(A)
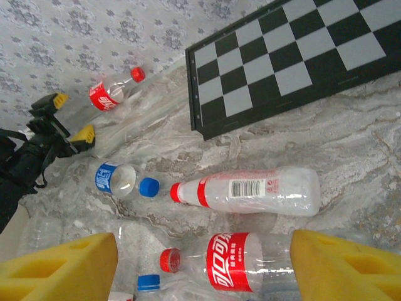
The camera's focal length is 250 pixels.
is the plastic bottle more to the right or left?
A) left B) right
B
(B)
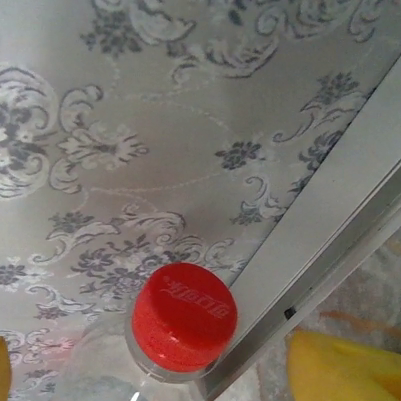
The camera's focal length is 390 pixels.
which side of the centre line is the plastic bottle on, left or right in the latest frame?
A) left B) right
A
